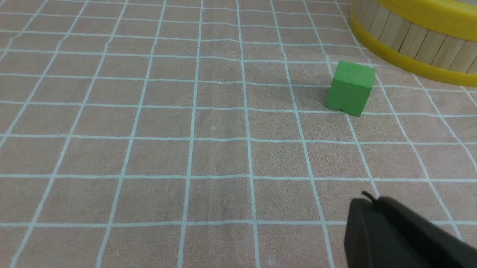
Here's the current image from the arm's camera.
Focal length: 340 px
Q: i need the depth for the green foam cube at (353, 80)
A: 29.1 cm, roughly.
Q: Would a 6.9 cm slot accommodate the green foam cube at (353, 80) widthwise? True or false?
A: true
